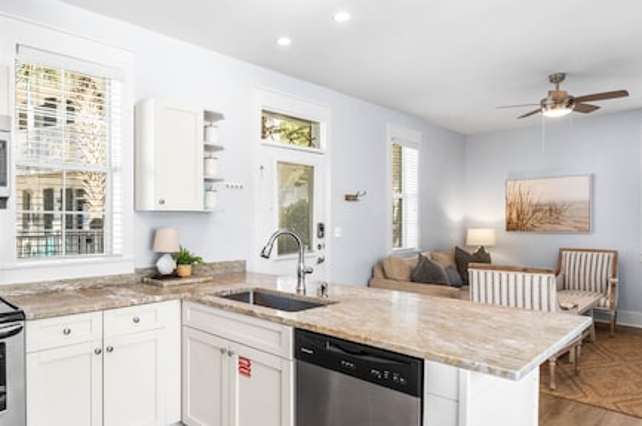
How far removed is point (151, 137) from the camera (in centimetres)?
301

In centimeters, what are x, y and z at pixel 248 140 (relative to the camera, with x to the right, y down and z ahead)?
(-66, -64, 400)

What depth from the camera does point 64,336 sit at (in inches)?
83.9

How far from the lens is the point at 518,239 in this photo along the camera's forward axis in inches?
281

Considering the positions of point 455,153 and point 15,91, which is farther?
point 455,153

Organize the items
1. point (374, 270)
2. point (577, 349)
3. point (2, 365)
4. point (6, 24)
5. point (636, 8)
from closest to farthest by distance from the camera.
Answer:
point (2, 365) < point (6, 24) < point (636, 8) < point (577, 349) < point (374, 270)

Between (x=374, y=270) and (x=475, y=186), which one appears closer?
(x=374, y=270)

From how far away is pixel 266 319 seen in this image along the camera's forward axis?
2152mm

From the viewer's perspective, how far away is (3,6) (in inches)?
98.8

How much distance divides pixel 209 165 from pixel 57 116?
111 centimetres

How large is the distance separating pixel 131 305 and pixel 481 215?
20.4 feet

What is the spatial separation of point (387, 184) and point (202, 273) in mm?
2966

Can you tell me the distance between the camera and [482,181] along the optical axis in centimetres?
750

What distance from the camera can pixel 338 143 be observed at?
5072 mm

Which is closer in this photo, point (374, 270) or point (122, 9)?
point (122, 9)

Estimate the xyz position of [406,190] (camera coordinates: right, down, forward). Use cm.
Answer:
(112, -29, 634)

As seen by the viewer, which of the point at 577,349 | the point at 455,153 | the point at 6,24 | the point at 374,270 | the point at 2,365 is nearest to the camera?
the point at 2,365

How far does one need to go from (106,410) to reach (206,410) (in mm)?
554

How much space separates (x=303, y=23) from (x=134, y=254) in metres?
2.04

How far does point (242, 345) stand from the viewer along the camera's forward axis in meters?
2.28

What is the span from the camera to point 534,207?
6.99m

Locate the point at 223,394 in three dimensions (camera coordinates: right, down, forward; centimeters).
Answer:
(-54, 99, 240)

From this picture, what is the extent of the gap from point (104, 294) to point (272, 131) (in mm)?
2319
